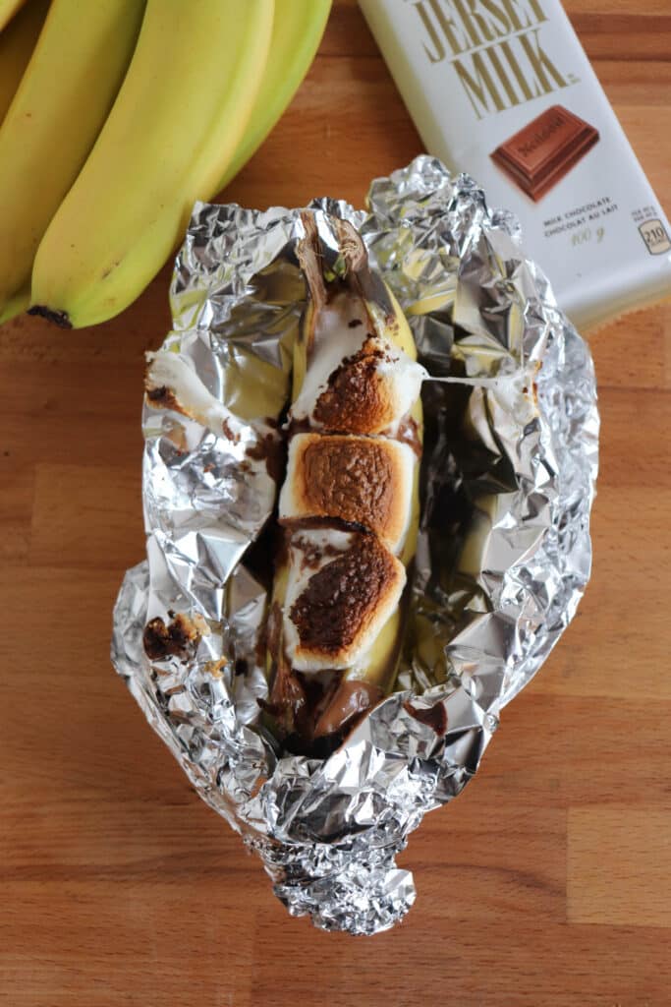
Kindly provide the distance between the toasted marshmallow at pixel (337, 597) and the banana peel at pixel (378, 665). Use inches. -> 1.2
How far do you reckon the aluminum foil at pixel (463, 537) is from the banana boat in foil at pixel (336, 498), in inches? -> 2.3
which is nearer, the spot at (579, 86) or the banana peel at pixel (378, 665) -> banana peel at pixel (378, 665)
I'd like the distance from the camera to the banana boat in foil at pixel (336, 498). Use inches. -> 18.7
